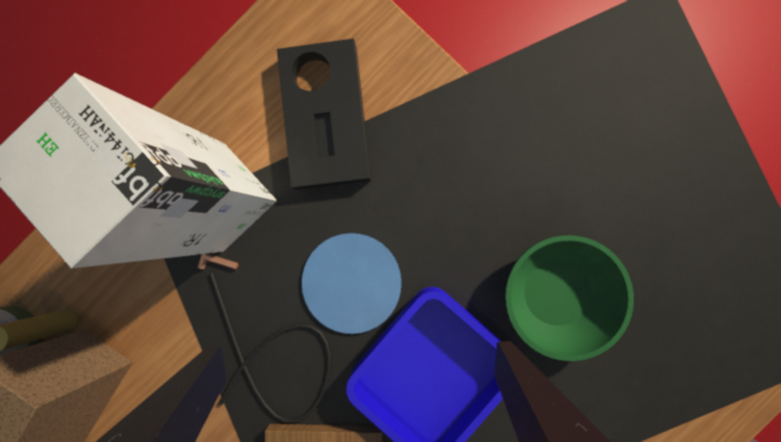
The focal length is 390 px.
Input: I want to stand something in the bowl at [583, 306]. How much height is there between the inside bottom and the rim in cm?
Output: 2.5
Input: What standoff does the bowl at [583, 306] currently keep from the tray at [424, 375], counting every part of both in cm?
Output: 1.4
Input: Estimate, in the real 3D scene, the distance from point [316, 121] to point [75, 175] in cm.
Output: 18.5
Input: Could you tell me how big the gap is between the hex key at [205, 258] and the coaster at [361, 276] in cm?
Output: 6.0
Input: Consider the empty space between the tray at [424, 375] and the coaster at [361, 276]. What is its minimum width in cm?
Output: 0.6
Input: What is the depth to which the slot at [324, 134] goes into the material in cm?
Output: 0.5
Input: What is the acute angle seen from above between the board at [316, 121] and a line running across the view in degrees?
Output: 84
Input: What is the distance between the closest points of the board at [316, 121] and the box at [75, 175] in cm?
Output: 2.0
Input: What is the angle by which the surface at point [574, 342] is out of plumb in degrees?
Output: 38
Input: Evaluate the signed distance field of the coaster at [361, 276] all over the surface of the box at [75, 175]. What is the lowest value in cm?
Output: 5.6
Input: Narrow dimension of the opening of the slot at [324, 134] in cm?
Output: 1.4
